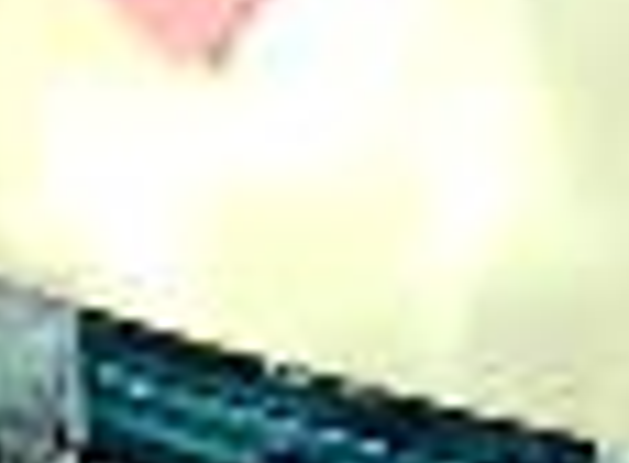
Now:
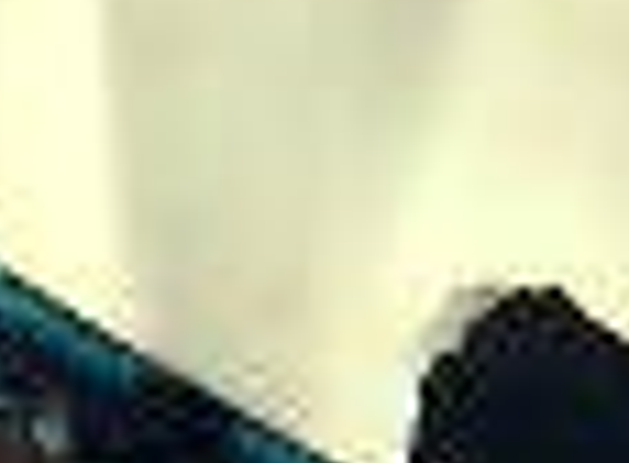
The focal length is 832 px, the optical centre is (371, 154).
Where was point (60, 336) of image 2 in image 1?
[194, 444]
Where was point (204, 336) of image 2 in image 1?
[359, 334]
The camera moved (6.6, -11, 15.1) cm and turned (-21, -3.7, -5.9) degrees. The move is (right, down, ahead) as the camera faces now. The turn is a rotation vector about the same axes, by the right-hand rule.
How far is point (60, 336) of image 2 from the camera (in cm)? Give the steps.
Match in image 1: (194, 444)
Lens distortion: too large to triangulate
Depth by eye ~ 38.9 cm
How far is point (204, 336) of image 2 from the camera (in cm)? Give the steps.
Match in image 1: (359, 334)
Lens distortion: small
With the camera's turn undone = (359, 334) rotated by (21, 3.7, 5.9) degrees = (411, 26)
Parallax in y = 26 - 336 = -310 px
Pixels from centre = 26 - 154 = -128 px
Depth = (focal length * move down - pixels from centre * move ahead) / parallax = (832 * (-11) - (-128) * 15.1) / (-310) = (-9152 - (-1932.8)) / (-310) = -7219.2 / (-310) = 23.3 cm
